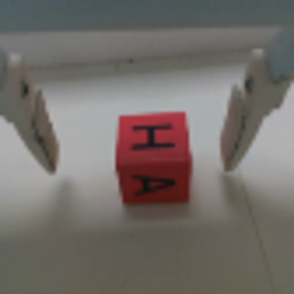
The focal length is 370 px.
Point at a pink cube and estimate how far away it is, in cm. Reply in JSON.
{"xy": [152, 159], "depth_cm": 16.1}
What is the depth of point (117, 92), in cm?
24.5
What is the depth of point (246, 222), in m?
0.177
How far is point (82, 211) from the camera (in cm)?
18.6
